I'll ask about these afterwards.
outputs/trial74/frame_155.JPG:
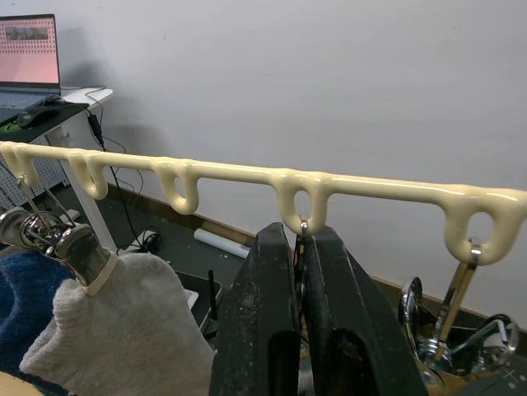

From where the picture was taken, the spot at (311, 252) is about 80 mm away.
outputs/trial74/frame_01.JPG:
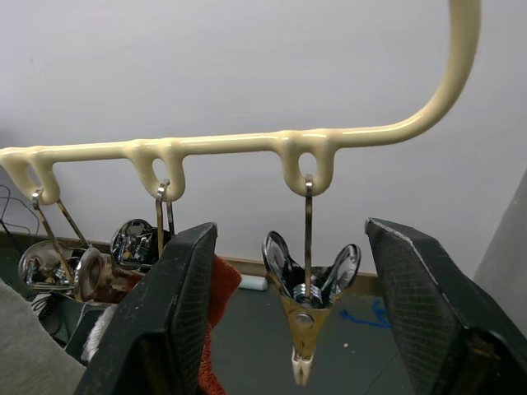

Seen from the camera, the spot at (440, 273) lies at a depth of 69 mm.
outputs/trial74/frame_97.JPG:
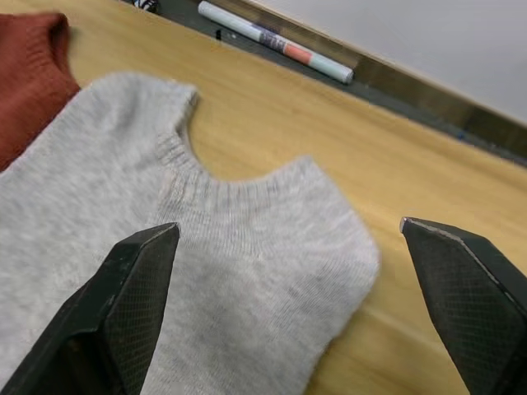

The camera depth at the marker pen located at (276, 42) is 1017 mm.
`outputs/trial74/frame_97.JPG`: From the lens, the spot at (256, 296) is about 127 mm away.
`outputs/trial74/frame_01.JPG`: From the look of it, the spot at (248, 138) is 118 mm from the camera.
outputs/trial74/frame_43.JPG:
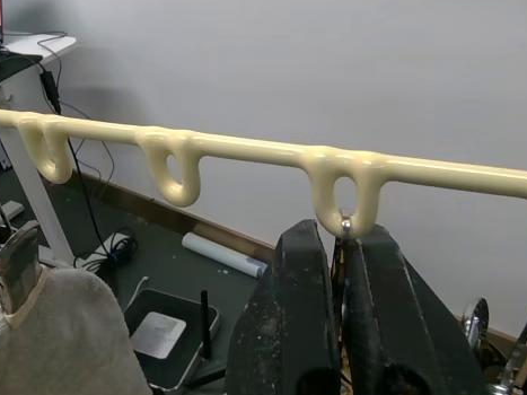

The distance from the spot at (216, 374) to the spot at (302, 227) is 958 mm.
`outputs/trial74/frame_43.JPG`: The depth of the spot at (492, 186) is 75 mm.
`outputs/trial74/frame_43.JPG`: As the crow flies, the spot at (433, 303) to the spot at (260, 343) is 28 mm.
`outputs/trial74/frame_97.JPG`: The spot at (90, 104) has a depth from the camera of 172 mm.
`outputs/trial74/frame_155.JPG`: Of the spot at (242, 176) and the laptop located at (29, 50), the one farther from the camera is the laptop located at (29, 50).
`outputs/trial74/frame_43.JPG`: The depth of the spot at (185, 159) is 97 mm.
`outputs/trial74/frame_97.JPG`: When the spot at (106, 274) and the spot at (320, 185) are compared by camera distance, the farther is the spot at (320, 185).
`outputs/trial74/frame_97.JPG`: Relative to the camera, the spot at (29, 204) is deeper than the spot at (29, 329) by 24 mm.
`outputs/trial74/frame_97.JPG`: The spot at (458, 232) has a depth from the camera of 79 mm.
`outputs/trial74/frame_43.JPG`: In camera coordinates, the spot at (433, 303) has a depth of 69 mm.
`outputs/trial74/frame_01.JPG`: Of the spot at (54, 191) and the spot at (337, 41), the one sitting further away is the spot at (337, 41).
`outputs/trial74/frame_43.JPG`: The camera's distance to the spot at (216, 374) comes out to 963 mm.
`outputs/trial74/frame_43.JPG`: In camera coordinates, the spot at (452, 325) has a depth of 66 mm.
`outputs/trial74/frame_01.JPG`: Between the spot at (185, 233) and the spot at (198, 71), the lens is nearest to the spot at (185, 233).
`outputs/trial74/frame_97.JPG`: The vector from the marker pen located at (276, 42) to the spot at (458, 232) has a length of 1060 mm.
